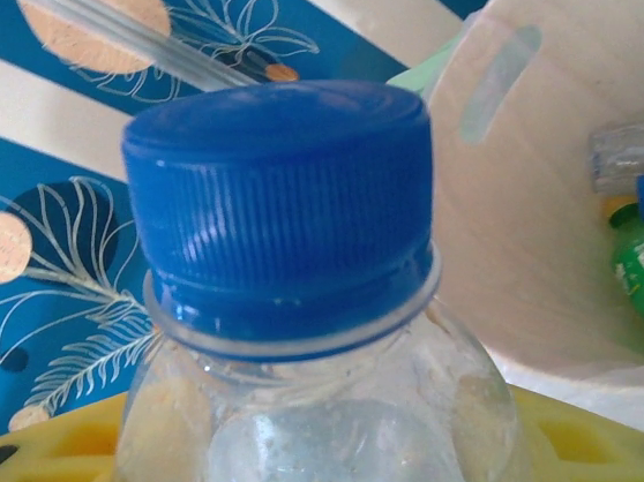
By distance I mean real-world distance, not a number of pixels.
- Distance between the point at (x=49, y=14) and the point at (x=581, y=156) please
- 29.9 in.
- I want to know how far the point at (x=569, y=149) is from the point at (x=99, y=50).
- 27.8 in.
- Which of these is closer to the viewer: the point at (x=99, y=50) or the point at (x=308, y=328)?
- The point at (x=308, y=328).
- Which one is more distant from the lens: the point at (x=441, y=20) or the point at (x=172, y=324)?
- The point at (x=441, y=20).
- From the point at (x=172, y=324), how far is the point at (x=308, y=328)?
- 0.9 in.
